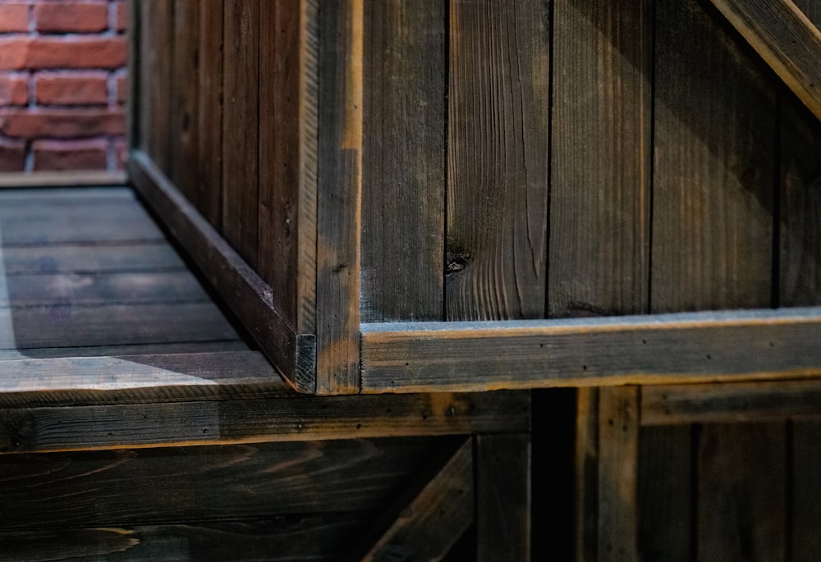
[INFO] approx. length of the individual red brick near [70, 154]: 0.2 metres
